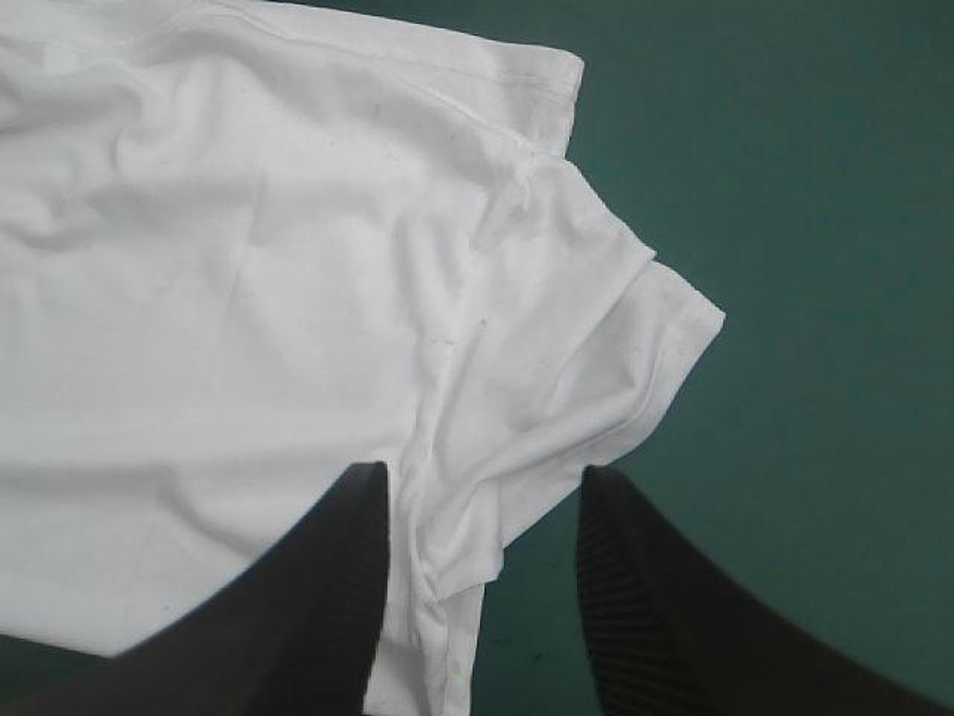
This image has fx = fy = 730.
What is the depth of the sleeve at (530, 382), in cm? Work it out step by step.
True size ≈ 18.9 cm
Opposite edges: (420, 552), (630, 231)
Size in pixels = √((630 - 420)² + (552 - 231)²) = 384 px
Distance from the camera = focal length · true size / size in pixels = 730 · 18.9 / 384 = 35.9 cm
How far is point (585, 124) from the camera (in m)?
0.387
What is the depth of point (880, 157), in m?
0.381
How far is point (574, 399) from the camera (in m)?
0.359
